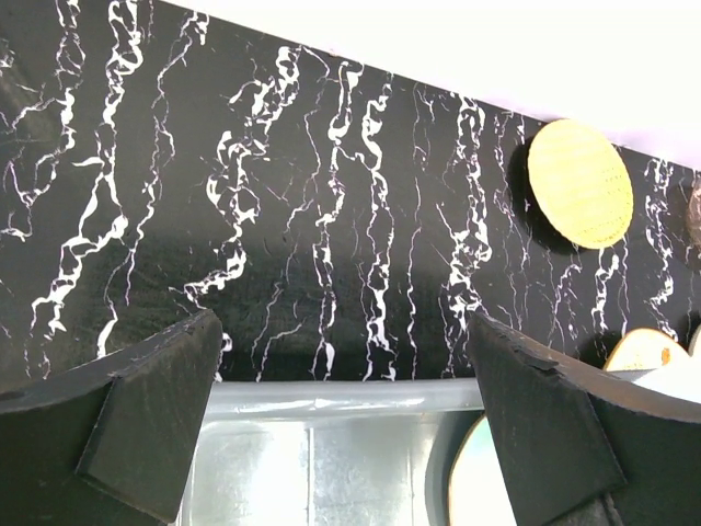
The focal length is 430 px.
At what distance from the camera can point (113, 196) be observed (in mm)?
379

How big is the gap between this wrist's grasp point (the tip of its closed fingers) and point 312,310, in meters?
0.277

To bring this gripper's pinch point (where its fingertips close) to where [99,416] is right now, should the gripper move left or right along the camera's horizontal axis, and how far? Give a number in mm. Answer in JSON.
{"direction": "left", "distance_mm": 43}

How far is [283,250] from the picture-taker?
424 millimetres

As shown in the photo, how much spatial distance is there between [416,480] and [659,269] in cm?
47.6

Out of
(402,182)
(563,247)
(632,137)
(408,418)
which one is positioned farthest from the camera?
(632,137)

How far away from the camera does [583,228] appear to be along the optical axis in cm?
55.2

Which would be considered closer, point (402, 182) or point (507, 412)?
point (507, 412)

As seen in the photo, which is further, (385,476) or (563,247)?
(563,247)

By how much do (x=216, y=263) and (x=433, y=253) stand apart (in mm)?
235

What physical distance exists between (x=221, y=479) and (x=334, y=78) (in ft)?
1.391

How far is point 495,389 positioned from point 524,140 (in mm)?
524

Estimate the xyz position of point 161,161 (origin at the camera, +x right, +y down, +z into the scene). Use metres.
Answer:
(-0.180, -0.099, 0.400)

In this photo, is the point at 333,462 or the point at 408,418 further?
the point at 408,418

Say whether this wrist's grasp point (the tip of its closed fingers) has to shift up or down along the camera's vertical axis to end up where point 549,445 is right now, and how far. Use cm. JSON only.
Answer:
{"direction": "down", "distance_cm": 2.0}

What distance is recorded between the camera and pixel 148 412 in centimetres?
9.5

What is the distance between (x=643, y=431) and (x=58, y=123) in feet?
1.516

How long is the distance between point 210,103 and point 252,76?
0.057 meters

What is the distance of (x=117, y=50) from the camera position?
406 millimetres

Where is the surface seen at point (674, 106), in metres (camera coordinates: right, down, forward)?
(0.414, -0.206, 0.542)

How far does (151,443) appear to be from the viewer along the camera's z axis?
9.6 cm

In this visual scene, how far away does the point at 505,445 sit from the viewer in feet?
0.387

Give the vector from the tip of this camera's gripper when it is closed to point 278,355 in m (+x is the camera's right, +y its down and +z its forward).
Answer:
(-0.067, 0.064, 0.253)

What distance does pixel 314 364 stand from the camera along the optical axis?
0.413m

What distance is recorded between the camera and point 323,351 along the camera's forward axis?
41.8 cm

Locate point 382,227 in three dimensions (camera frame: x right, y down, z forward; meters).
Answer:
(0.034, -0.043, 0.468)

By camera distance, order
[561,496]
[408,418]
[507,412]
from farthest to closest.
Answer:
[408,418] → [507,412] → [561,496]
